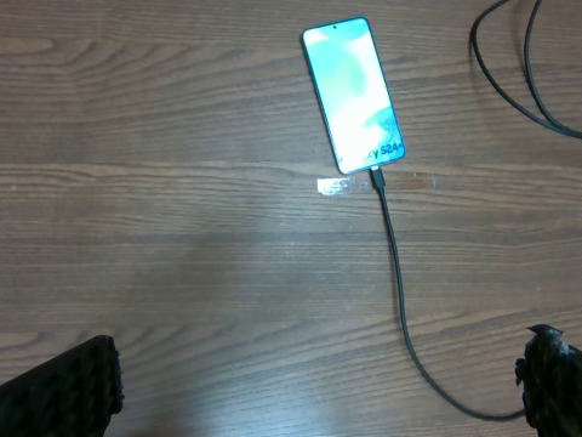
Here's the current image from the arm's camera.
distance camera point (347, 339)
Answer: About 0.412 m.
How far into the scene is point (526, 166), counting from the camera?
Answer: About 0.436 m.
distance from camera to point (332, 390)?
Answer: About 0.409 m.
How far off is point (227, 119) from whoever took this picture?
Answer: About 0.407 m.
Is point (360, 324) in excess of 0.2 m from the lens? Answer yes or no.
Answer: Yes.
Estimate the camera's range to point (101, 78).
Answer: About 0.397 m.
